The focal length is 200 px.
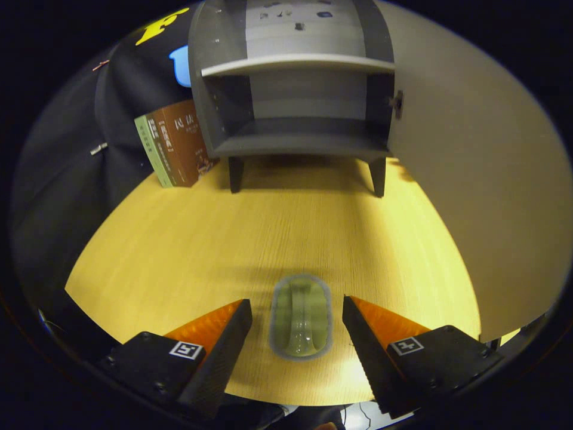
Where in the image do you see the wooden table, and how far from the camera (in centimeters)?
(178, 251), 34.3 centimeters

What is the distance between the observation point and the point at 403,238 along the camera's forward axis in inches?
12.41

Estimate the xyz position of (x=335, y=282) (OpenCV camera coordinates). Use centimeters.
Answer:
(7.4, 11.9, 27.6)

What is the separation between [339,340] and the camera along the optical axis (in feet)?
0.68

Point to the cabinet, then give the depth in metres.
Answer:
[298,101], 0.546 metres

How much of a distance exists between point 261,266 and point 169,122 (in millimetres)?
426

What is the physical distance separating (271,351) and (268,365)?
0.03 meters

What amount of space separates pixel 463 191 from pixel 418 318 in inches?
8.59

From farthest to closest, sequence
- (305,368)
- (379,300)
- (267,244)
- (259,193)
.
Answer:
(259,193) → (267,244) → (379,300) → (305,368)

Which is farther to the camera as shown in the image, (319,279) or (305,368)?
(319,279)

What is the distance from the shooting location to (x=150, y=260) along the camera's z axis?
325 mm

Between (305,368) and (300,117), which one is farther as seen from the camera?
(300,117)

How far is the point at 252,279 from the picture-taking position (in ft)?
0.96

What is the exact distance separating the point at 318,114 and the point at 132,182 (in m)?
0.92

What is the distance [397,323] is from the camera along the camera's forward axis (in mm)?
88

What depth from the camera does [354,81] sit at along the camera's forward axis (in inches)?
17.84

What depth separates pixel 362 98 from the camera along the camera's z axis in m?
0.50

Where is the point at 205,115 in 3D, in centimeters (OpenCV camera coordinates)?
(-15.7, -22.0, 30.8)

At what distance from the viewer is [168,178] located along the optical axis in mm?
502
